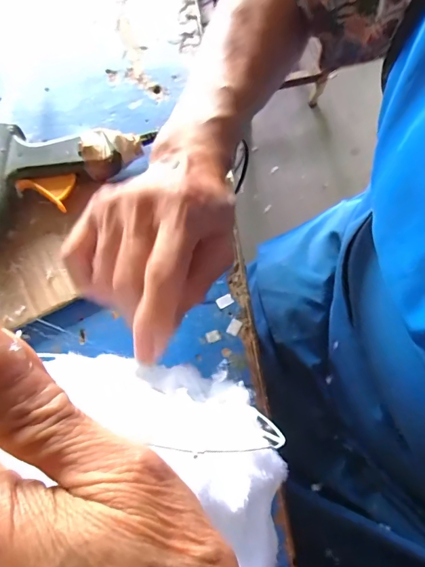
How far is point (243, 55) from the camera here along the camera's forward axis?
271mm

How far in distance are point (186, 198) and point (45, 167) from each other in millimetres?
179

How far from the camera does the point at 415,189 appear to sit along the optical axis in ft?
0.619

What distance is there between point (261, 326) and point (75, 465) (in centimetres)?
27.1

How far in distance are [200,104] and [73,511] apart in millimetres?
254

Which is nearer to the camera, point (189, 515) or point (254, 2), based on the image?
point (189, 515)

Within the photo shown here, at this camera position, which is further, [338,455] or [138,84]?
[138,84]

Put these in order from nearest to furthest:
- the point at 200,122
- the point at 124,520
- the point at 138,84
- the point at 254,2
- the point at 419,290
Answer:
the point at 124,520, the point at 419,290, the point at 200,122, the point at 254,2, the point at 138,84

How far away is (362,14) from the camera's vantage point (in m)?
0.248

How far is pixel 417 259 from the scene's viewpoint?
0.610 feet

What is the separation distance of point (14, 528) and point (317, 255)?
331 millimetres

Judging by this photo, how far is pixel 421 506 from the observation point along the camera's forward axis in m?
0.274

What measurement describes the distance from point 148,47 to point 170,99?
69 mm

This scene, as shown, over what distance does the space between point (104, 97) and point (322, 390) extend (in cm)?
33.5

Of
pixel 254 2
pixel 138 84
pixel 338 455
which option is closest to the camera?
pixel 254 2

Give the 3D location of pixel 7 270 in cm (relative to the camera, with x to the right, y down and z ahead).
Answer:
(-15.5, -0.8, 29.8)

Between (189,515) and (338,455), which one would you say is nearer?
(189,515)

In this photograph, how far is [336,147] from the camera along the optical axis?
1202 mm

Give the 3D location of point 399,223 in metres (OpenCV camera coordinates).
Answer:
(0.097, -0.030, 0.196)

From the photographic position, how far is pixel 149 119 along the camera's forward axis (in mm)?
371

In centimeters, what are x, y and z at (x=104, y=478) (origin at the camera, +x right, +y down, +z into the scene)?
(-2.6, 4.7, 8.7)

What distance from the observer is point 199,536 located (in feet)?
0.293

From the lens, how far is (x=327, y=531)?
29.1 centimetres
